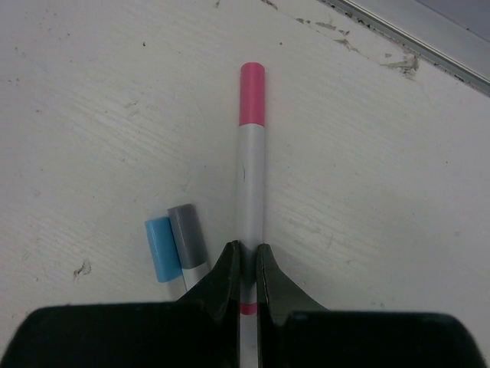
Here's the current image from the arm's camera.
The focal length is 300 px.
1. What's the minimum gripper opening that fits around the pink cap at <253, 76> in millimeters?
12
2. What's the minimum gripper opening that fits around the grey cap at <184, 220> in millimeters?
13
3. What's the minimum gripper opening that fits around the blue cap at <165, 261> in millimeters?
12
4. What size is the grey cap at <184, 220> along its longest edge in millimeters?
30
5. how long is the pink cap at <253, 76> actually, not in the image
Give it in millimeters.
30
